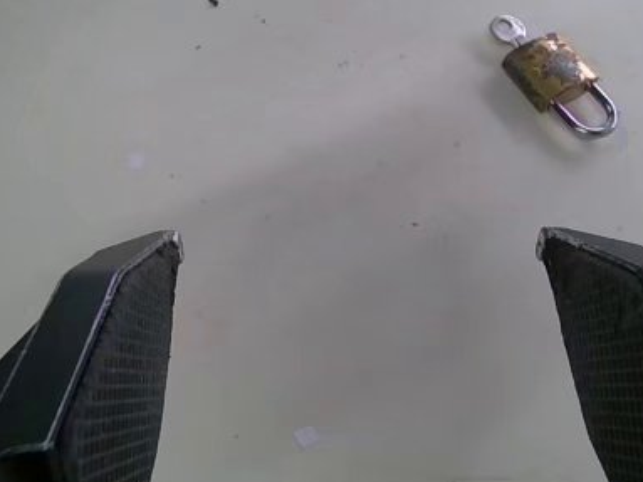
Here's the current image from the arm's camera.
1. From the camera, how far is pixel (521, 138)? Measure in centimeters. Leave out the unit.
20.2
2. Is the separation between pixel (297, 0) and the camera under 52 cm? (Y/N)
Y
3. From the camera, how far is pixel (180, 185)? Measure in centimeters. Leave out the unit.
18.2
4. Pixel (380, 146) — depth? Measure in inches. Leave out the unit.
7.7
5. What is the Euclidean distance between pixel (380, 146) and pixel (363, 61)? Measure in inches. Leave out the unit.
1.4
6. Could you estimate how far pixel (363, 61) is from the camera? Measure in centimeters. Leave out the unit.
21.3
